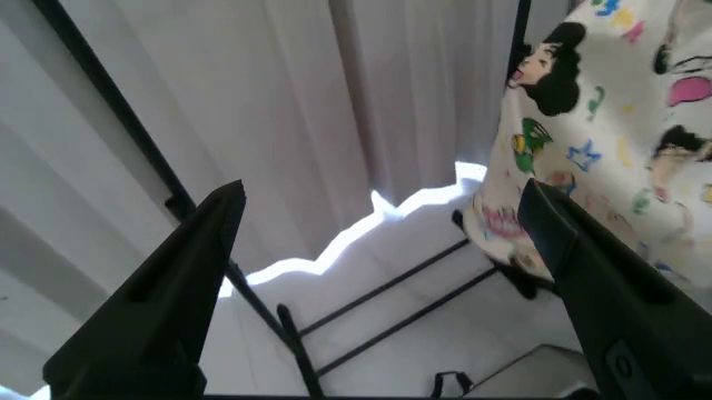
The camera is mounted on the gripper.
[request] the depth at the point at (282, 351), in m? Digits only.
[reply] 1.070
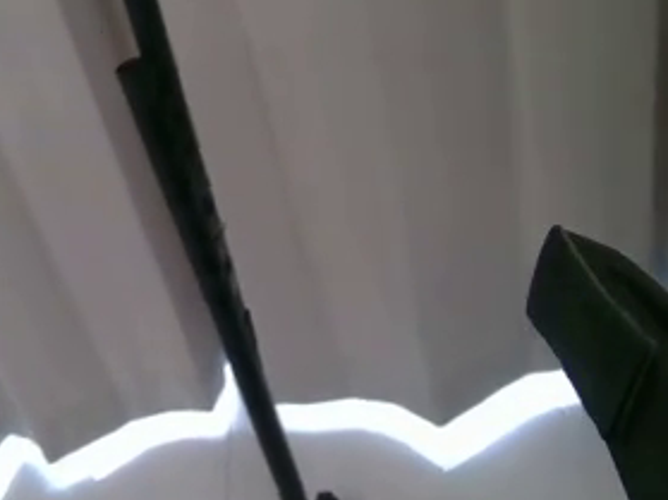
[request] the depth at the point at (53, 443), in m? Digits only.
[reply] 1.092
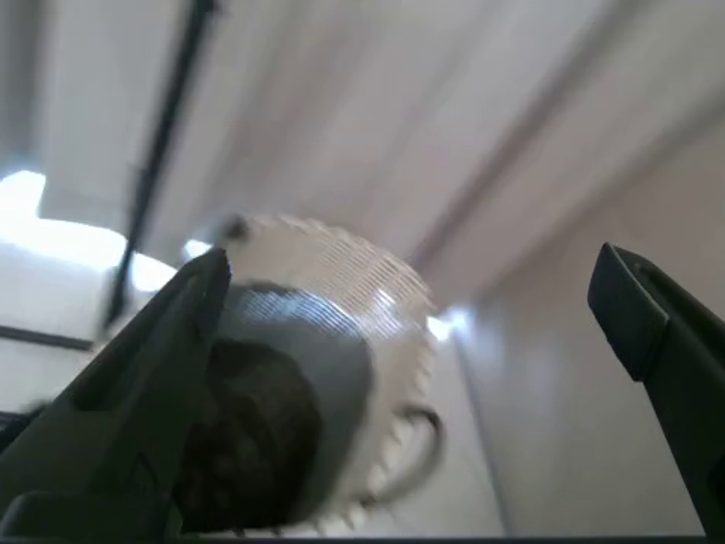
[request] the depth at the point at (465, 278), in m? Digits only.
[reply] 1.144
